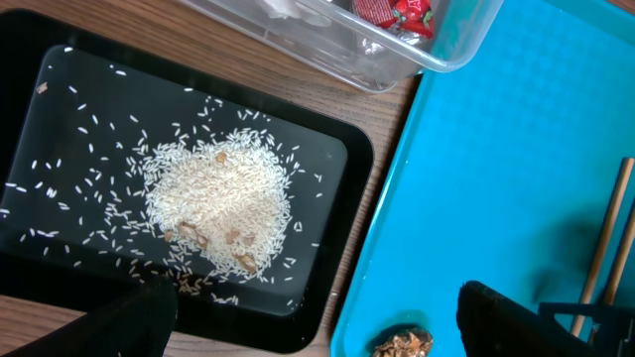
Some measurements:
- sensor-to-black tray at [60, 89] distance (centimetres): 24.2
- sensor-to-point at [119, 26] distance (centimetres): 24.7
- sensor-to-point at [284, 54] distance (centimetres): 26.8
